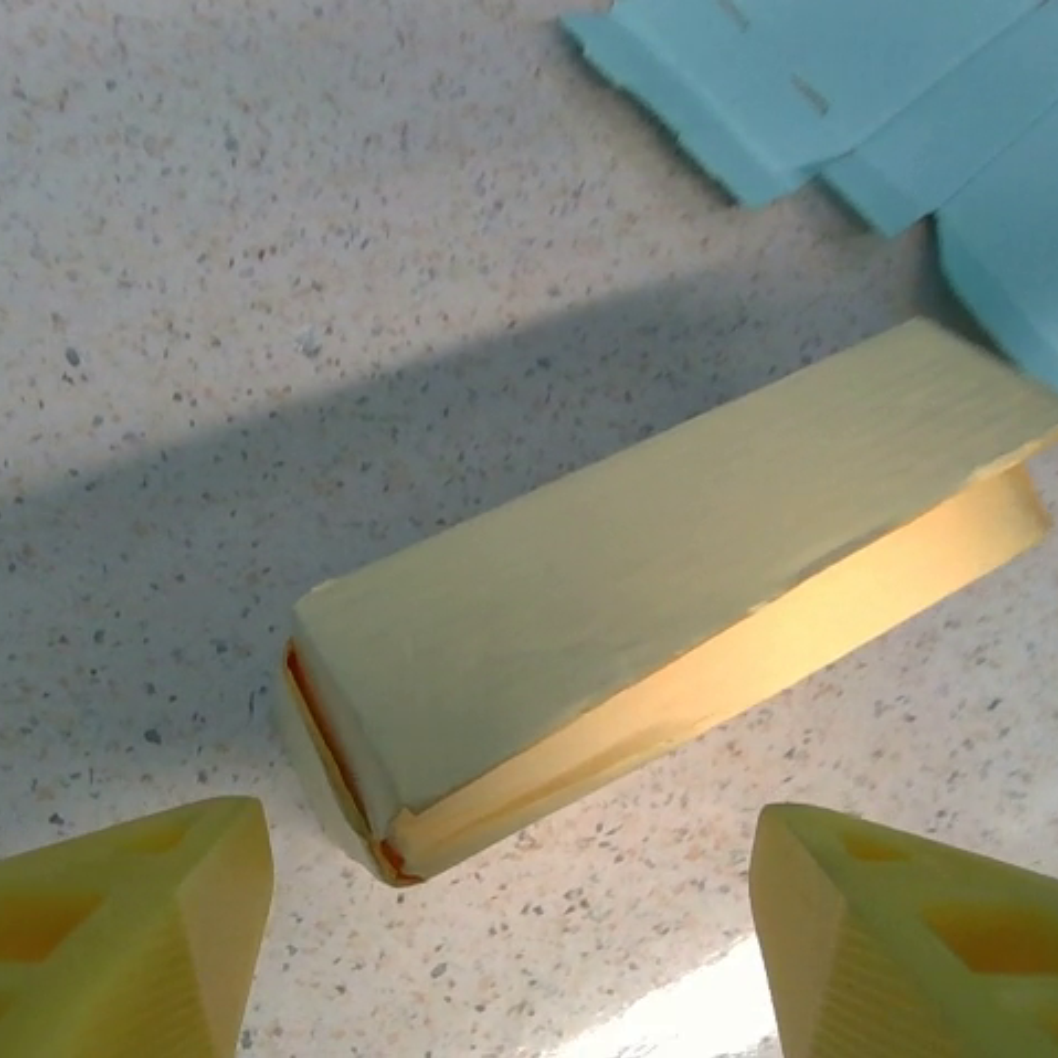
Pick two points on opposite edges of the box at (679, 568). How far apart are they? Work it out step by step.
Actual span ≈ 4.9 cm
Edge pixels: (618, 452), (751, 705)
Span in pixels = √((751 - 618)² + (705 - 452)²) = 286 px
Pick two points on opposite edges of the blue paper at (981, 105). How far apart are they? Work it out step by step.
Actual span ≈ 3.9 cm
Edge pixels: (955, 69), (1009, 142)
Span in pixels = √((1009 - 955)² + (142 - 69)²) = 91 px
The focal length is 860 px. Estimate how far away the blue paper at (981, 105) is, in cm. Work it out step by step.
Distance = focal length × actual span / span in pixels = 860 × 3.9 / 91 = 36.9 cm
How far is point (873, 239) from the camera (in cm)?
32.4
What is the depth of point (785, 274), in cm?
30.8
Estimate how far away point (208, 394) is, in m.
0.241
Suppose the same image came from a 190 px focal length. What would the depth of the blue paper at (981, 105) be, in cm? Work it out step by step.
Distance = focal length × actual span / span in pixels = 190 × 3.9 / 91 = 8.1 cm
